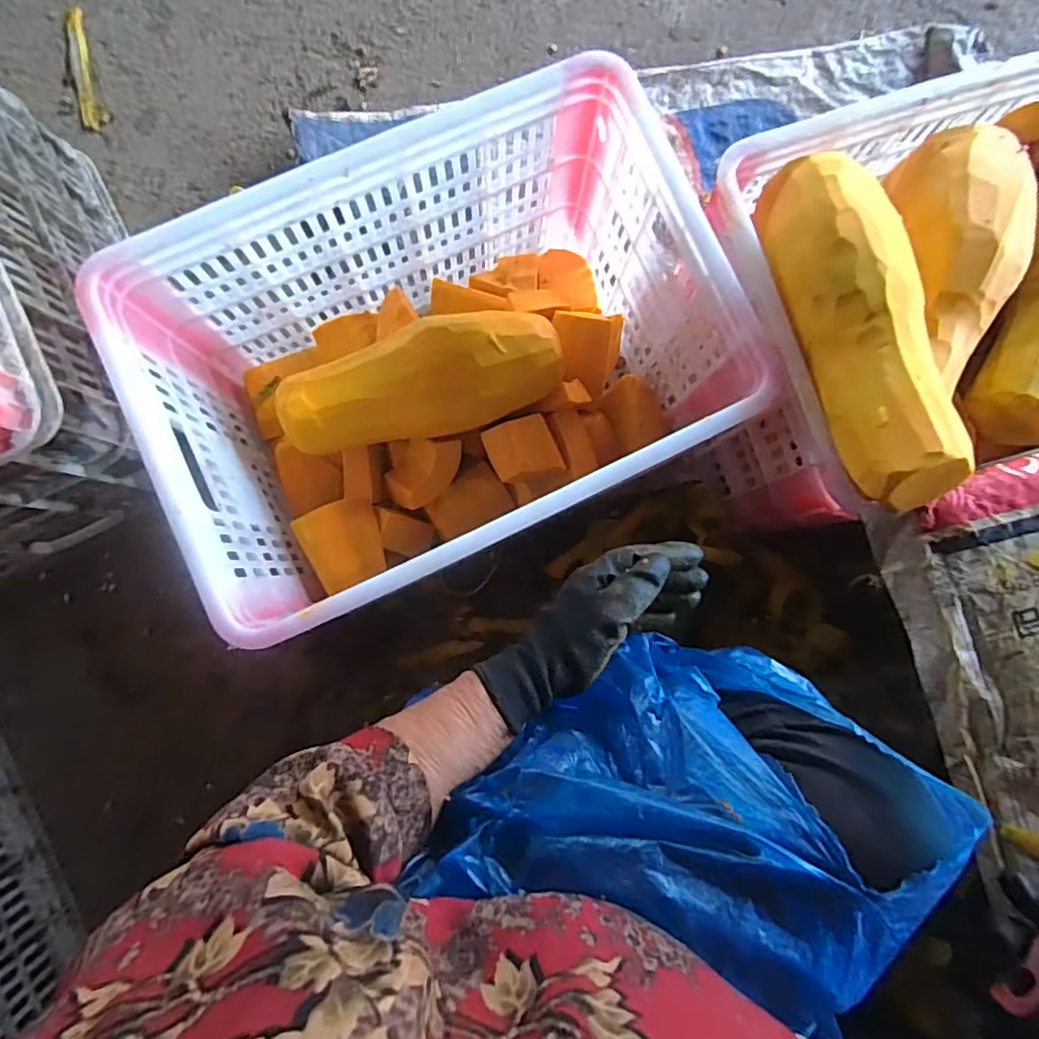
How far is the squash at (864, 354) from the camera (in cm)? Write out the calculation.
Edge pixels: (802, 157), (931, 504)
True span: about 28.8 cm
Span in pixels = sqrt((931 - 802)^2 + (504 - 157)^2) = 370 px
Focal length: about 580 px
Distance = focal length * true span / span in pixels = 580 * 28.8 / 370 = 45.1 cm
